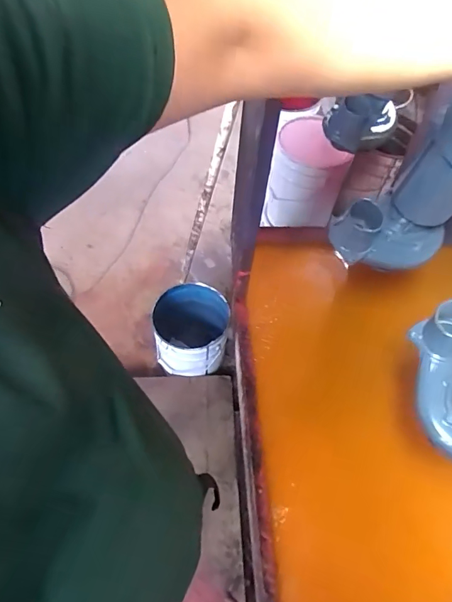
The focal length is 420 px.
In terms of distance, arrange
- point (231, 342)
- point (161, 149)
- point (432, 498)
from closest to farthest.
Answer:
1. point (432, 498)
2. point (231, 342)
3. point (161, 149)

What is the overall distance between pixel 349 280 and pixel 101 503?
1.173 m

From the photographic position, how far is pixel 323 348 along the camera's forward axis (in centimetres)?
127.6

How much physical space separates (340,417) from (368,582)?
1.409 ft

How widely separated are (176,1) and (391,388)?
3.682 feet

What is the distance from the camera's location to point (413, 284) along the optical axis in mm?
1274

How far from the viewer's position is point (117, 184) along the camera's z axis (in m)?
2.465

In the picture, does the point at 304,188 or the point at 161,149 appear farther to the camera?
the point at 161,149

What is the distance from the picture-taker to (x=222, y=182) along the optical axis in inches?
95.54

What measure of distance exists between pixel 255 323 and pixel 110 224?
1.250 metres

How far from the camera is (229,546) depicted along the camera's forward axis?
1.333 metres

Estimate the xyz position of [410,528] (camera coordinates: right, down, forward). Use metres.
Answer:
(0.489, 0.604, 1.053)

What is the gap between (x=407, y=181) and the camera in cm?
77.8

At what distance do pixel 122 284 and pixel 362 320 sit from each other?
123.6 centimetres

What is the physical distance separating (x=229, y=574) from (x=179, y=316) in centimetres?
91.5

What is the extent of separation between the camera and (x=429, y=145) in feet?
2.336

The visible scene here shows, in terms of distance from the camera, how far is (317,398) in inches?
49.58

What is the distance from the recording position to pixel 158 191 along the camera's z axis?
242.5 centimetres

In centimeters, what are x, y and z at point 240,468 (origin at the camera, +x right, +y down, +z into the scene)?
(5.4, 62.0, 149.8)

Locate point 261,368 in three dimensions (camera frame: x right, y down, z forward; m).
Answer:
(0.113, 0.219, 1.323)

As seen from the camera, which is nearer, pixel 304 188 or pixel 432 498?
pixel 432 498

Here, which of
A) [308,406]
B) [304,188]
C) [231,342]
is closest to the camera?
[308,406]

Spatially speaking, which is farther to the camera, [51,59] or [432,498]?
[432,498]
